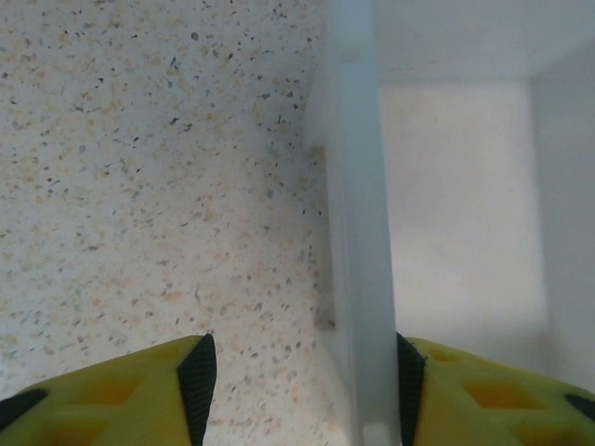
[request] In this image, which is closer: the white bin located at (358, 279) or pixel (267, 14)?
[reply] The white bin located at (358, 279)
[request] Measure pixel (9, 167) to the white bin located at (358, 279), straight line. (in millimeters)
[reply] 156 millimeters
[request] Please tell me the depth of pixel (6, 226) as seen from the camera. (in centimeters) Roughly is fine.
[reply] 15 centimeters
